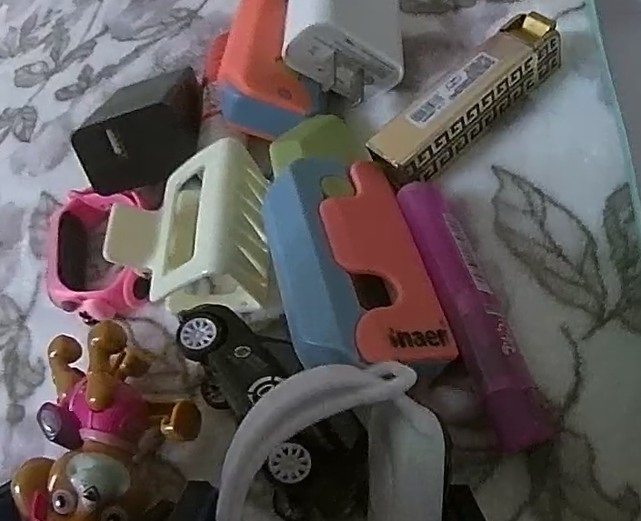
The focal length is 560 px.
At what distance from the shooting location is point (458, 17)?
0.212m

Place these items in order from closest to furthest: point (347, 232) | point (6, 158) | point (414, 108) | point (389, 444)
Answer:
point (389, 444), point (347, 232), point (414, 108), point (6, 158)

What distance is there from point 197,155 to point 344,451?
0.366ft

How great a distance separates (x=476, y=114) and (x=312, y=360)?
0.097 metres

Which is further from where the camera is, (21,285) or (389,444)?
(21,285)

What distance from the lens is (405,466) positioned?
0.100 m

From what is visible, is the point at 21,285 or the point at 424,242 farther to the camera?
the point at 21,285

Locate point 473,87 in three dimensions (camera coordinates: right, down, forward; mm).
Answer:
(48, -56, 167)

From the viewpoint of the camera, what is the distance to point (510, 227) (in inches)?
6.40

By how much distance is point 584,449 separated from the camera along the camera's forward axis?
12.7 centimetres

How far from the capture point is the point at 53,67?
13.11 inches

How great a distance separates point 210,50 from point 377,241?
0.453ft

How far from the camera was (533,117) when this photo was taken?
0.178m

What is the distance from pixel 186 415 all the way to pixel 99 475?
0.100 feet

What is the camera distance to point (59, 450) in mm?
187

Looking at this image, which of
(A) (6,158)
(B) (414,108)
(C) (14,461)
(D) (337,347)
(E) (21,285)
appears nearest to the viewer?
(D) (337,347)

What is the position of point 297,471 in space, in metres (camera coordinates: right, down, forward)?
(-0.005, 0.049, 0.123)

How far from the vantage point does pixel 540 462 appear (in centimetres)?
12.9

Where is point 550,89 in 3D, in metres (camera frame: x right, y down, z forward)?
(0.080, -0.063, 0.180)

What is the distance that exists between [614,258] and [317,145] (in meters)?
0.098

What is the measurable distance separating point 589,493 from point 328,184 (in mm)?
111

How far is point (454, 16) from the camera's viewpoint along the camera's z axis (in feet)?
0.699

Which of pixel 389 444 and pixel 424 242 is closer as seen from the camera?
pixel 389 444
